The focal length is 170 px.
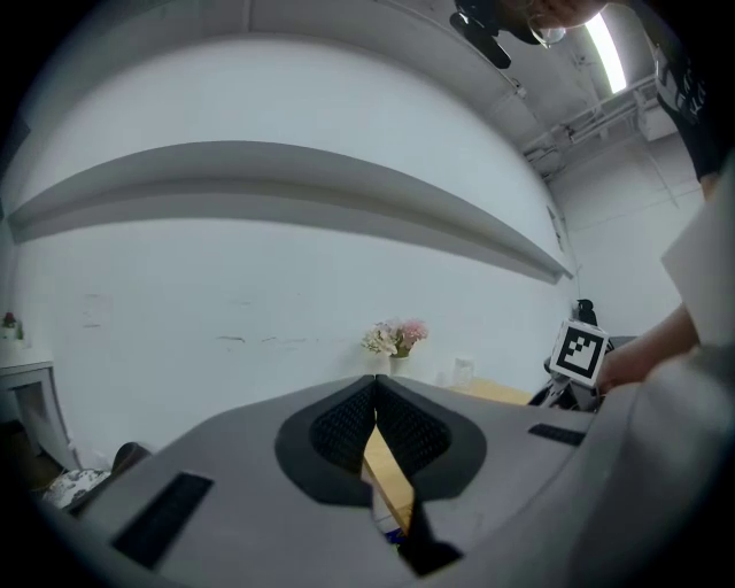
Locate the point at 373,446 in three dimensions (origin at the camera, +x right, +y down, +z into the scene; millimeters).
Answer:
(10, 372, 335)

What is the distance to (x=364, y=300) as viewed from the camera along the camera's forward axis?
1.792ft

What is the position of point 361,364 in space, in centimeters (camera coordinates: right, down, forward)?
(-2.6, 22.5, 51.0)

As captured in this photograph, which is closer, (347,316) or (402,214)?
(347,316)

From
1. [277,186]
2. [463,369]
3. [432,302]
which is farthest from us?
[432,302]

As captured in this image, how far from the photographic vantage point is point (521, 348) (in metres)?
0.906

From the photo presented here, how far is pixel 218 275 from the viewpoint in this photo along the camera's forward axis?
396mm

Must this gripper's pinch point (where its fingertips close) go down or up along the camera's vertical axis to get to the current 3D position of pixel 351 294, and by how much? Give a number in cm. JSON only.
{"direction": "up", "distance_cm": 4.4}

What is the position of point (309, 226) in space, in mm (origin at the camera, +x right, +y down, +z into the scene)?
(-191, -206, 516)

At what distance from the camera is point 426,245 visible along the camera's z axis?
684 mm

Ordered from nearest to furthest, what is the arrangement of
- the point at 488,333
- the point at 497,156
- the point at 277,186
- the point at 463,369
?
the point at 277,186 < the point at 463,369 < the point at 488,333 < the point at 497,156

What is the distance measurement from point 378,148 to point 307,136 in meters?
0.222

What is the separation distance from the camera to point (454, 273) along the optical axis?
0.721 meters

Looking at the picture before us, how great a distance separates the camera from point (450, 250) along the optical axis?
2.421 feet

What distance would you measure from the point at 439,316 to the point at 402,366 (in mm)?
304

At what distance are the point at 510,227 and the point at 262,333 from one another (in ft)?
3.828

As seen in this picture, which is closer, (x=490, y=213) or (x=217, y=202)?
(x=217, y=202)

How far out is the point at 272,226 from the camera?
1.548 ft

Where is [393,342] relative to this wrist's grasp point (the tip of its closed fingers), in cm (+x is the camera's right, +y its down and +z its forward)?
(4.8, 6.7, 28.6)

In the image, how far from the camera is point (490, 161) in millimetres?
841

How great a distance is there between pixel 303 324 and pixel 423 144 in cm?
80.7

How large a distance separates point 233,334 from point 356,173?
0.593 metres

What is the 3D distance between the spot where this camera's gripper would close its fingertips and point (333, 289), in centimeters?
42.5

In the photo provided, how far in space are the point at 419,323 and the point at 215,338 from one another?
1.780 ft

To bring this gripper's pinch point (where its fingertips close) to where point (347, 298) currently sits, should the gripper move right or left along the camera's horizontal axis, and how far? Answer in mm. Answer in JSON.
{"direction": "left", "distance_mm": 76}

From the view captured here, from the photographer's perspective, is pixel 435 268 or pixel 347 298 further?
pixel 435 268

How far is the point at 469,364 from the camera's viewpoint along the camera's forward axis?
53.5 cm
